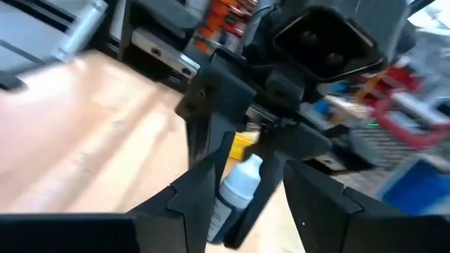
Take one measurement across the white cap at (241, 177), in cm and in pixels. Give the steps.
True span ~ 1.4 cm
Edges: (230, 172), (257, 184)
Apparent span = sqrt((257 - 230)**2 + (184 - 172)**2) = 30 px
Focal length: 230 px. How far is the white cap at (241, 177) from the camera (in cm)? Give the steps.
Distance = focal length * true span / apparent span = 230 * 1.4 / 30 = 10.7 cm
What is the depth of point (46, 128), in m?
0.28
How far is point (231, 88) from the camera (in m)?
0.12
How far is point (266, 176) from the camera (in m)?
0.12
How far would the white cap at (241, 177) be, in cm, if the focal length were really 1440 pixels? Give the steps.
Distance = focal length * true span / apparent span = 1440 * 1.4 / 30 = 67.2 cm
